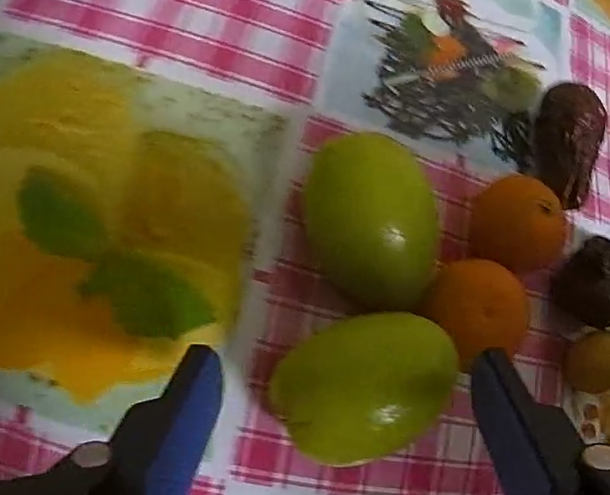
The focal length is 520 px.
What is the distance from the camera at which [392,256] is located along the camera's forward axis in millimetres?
140

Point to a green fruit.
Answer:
[364, 399]

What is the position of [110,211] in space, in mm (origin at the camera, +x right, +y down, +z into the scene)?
(-58, -10, 146)

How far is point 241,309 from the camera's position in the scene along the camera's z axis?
0.151 meters

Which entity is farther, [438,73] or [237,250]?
[438,73]

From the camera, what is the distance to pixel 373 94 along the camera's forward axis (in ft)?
0.609

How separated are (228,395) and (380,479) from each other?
5.4 centimetres

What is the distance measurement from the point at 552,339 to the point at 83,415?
167 mm

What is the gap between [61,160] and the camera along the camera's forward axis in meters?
0.145

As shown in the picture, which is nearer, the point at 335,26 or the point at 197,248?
the point at 197,248

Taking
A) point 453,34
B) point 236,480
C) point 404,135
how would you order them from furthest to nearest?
point 453,34 > point 404,135 > point 236,480

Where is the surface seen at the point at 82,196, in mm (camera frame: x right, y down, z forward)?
(-67, -15, 144)

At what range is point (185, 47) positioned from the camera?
16.7 centimetres

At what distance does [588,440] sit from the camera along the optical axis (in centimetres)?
17.5

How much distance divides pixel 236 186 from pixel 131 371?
6.5cm

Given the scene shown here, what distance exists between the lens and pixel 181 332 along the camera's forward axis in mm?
144

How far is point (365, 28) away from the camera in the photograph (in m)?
0.193

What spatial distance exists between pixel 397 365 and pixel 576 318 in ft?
0.354
